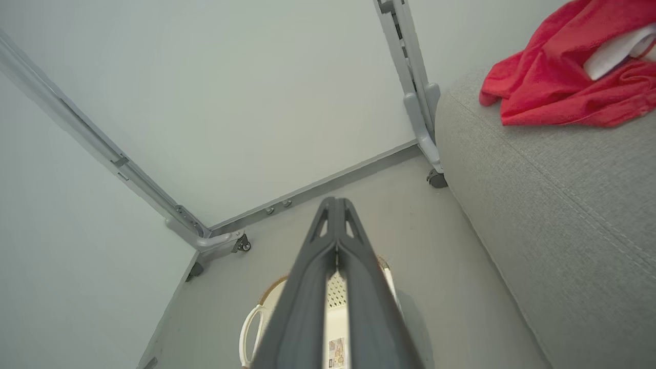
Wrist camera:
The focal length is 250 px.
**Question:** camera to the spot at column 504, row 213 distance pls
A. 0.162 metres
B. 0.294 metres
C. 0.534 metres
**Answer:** B.

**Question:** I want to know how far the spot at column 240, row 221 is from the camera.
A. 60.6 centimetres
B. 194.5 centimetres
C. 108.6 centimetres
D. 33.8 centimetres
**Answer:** C.

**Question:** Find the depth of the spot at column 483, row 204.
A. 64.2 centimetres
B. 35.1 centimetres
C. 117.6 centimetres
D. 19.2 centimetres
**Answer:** B.

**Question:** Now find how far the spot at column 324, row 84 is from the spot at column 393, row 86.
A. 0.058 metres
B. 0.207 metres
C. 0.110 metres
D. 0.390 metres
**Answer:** B.

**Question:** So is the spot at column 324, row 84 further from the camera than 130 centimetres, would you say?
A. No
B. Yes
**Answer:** A.

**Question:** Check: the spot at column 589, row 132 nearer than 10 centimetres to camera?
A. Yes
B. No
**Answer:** B.

